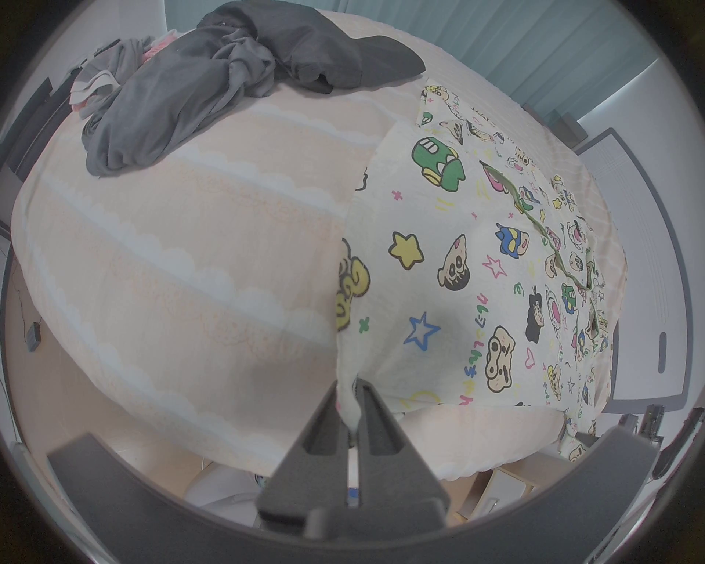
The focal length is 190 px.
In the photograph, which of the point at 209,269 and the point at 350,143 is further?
the point at 350,143

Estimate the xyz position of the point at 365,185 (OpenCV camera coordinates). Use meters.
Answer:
(0.010, -0.067, 0.125)

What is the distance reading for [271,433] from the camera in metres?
0.082

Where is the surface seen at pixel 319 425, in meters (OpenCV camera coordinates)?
(-0.011, 0.051, 0.057)

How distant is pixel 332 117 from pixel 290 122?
4.1 centimetres

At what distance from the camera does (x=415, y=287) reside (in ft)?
0.380

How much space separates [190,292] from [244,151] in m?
0.109

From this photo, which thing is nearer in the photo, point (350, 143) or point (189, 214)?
point (189, 214)

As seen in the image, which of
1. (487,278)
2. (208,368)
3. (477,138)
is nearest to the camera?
(208,368)

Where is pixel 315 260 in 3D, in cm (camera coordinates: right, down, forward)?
(-2.1, -1.3, 11.0)

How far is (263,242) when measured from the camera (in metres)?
0.104

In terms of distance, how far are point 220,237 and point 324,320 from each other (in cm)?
7.8

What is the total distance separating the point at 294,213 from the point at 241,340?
3.19 inches

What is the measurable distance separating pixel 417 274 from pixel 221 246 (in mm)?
120

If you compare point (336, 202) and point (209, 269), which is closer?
point (209, 269)

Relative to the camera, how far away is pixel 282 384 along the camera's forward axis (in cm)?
8.9

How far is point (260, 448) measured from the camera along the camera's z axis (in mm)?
79

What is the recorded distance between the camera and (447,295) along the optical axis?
4.75 inches

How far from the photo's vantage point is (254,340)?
9.1 centimetres

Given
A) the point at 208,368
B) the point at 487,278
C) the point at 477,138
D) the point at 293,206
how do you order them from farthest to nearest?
1. the point at 477,138
2. the point at 487,278
3. the point at 293,206
4. the point at 208,368

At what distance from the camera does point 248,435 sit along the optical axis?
79 millimetres

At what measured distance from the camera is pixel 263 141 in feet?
0.397

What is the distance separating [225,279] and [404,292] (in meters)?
0.104
